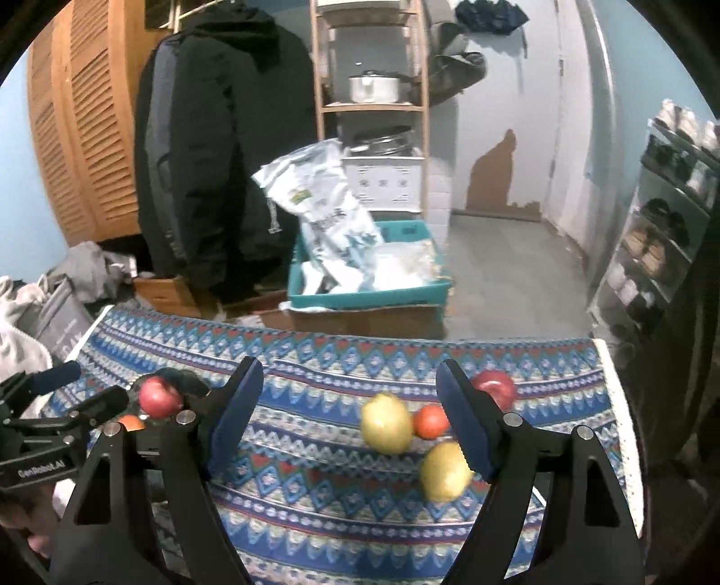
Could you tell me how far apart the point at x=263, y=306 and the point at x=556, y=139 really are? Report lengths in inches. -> 72.2in.
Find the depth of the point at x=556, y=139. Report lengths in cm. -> 113.4cm.
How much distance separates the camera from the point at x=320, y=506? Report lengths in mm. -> 257mm.
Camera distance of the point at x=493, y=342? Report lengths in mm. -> 403mm.
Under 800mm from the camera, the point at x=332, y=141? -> Yep.
